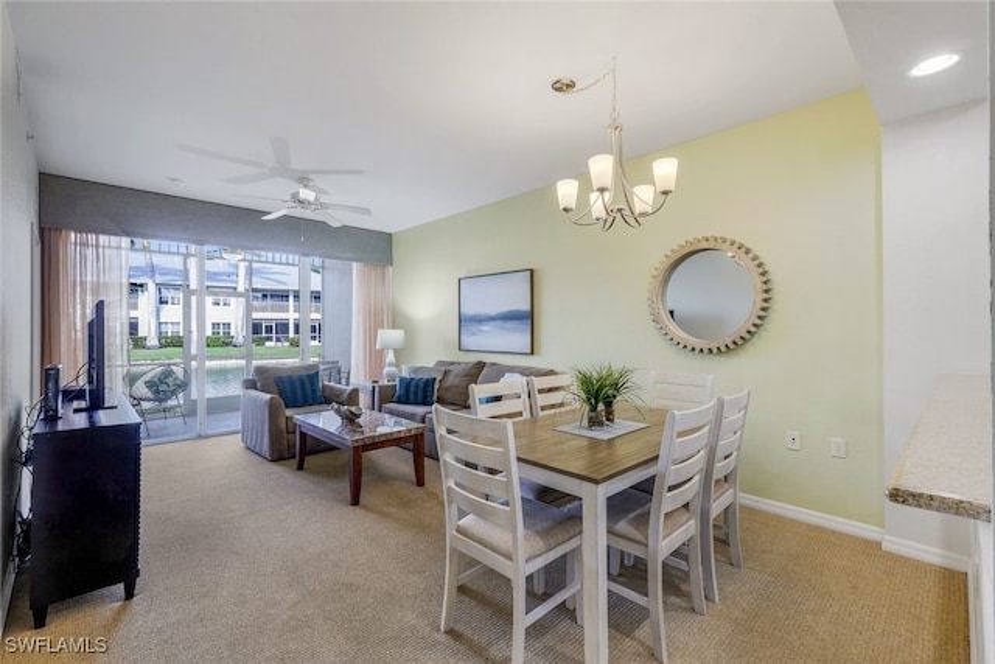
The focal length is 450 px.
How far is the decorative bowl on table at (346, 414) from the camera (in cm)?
370.9
